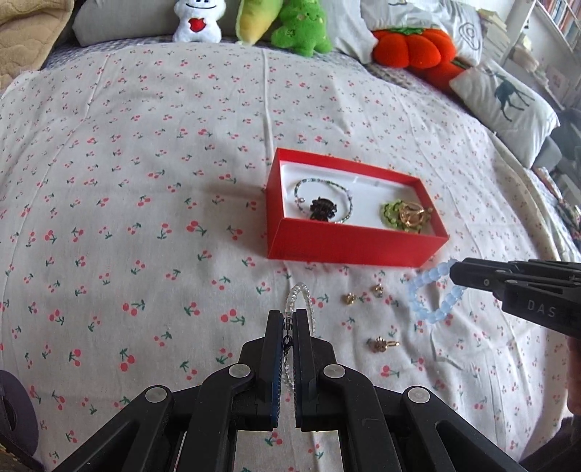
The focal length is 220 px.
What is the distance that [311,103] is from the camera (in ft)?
1.331

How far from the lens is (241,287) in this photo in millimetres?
215

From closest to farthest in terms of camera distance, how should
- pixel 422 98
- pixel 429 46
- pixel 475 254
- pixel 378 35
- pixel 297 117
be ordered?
pixel 475 254, pixel 297 117, pixel 422 98, pixel 429 46, pixel 378 35

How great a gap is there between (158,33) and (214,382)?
0.801 meters

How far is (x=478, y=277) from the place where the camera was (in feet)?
0.531

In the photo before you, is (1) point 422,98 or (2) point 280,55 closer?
(2) point 280,55

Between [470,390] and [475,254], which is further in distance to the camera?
[475,254]

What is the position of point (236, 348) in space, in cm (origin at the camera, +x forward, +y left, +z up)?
(18.9, 4.1, -7.9)

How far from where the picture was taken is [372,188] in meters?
0.287

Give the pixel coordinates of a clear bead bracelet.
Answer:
[299,293]

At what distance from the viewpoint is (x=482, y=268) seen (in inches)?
6.41

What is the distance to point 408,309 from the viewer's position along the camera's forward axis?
25.0 centimetres

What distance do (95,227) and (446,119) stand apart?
2.283 ft

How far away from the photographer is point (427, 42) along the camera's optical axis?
60.5 centimetres

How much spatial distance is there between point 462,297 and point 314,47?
657 mm

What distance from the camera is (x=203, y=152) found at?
11.53 inches

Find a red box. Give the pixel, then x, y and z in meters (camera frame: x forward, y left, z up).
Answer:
(348, 243), at (0.233, -0.051, 0.000)

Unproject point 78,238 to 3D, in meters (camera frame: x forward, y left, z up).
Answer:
(0.194, 0.200, 0.005)

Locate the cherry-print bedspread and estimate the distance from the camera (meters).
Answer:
(145, 180), 0.249 meters

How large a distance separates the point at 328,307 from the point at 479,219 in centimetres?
33.8
